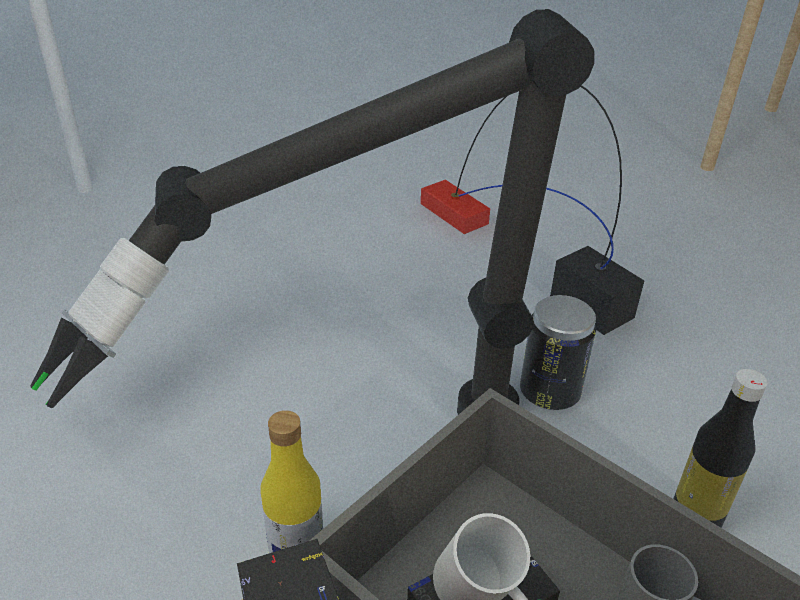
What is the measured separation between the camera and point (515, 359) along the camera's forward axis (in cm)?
115.6

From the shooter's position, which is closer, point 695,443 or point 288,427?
point 288,427

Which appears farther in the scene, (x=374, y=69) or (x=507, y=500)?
(x=374, y=69)

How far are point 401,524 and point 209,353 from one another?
0.422 meters

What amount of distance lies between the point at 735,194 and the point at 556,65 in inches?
37.74

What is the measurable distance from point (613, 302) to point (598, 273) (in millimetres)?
57

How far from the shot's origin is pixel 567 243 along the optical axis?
140.0 centimetres

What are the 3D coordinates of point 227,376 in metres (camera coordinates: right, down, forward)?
(-0.243, 0.108, 1.115)

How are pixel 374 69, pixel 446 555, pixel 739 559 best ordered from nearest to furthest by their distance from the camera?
pixel 446 555 → pixel 739 559 → pixel 374 69

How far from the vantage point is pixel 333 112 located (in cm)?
180.4

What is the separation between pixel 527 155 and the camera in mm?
808

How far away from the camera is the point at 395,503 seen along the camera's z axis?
33.49 inches

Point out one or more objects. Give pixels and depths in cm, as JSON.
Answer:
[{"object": "bottle", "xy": [289, 487], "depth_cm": 76.3}]

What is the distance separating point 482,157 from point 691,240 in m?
0.461

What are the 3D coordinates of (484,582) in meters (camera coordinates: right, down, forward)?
(0.084, 0.279, 0.782)

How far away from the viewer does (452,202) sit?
143.0cm

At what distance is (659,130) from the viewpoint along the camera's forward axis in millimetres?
1767

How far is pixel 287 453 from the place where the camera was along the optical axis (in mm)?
742
